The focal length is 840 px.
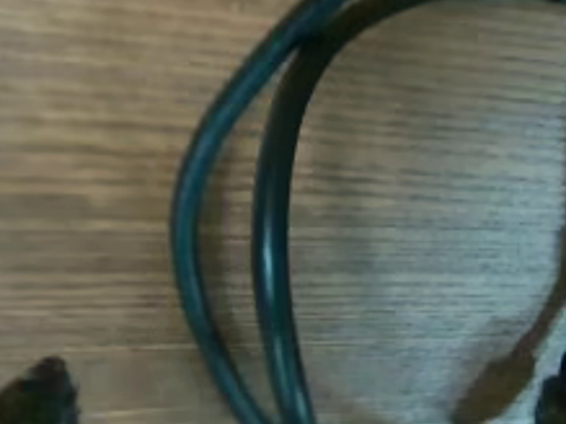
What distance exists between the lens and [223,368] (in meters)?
0.181

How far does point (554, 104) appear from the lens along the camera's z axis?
0.195 meters

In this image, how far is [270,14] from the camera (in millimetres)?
166

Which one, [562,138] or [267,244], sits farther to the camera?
[562,138]

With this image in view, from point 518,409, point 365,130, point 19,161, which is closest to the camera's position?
point 19,161

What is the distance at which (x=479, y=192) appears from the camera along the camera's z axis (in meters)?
0.195

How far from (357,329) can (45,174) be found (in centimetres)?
7.9

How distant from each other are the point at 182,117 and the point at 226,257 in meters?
0.032

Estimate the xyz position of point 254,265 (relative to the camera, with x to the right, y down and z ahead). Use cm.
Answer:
(-0.5, 1.0, 16.5)

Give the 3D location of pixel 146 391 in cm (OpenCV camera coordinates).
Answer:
(-2.9, 3.7, 18.3)

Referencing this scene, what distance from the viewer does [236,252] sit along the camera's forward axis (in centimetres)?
18.0

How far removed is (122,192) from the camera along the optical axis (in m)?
0.168

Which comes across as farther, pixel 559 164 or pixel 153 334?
pixel 559 164

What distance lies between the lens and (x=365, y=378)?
0.201 metres

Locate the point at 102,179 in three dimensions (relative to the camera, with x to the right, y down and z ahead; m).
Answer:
(-0.035, -0.007, 0.166)

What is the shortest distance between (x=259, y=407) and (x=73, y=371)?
0.041 metres

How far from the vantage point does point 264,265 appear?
16.3 centimetres

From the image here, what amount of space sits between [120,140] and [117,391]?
0.054 meters

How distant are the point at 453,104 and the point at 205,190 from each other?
59 mm

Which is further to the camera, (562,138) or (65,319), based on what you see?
(562,138)

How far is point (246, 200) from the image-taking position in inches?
6.98

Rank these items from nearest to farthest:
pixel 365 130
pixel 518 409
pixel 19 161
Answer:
pixel 19 161 → pixel 365 130 → pixel 518 409
